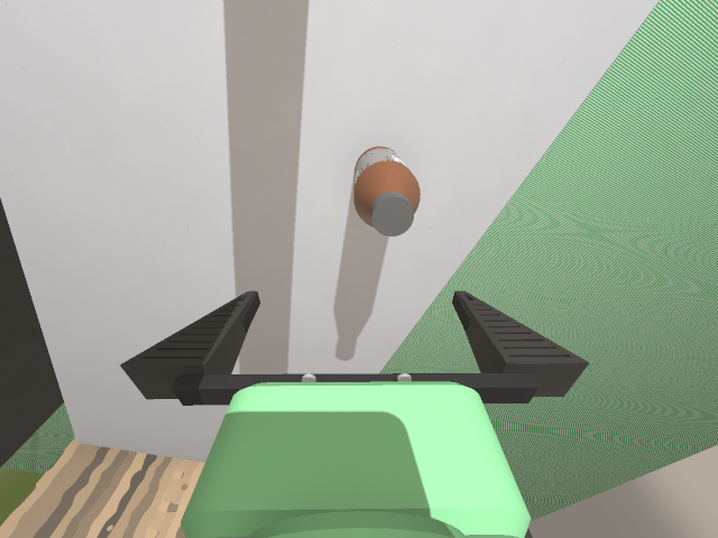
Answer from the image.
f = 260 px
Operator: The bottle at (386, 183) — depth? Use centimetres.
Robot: 19.6 cm.
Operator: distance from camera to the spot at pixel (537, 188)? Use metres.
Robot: 1.229 m.
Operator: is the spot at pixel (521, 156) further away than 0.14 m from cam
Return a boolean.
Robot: True
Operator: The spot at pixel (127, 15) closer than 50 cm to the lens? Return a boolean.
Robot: True
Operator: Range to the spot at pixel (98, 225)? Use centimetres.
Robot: 33.5 cm.
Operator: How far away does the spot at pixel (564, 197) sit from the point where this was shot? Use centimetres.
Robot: 125.3 cm.
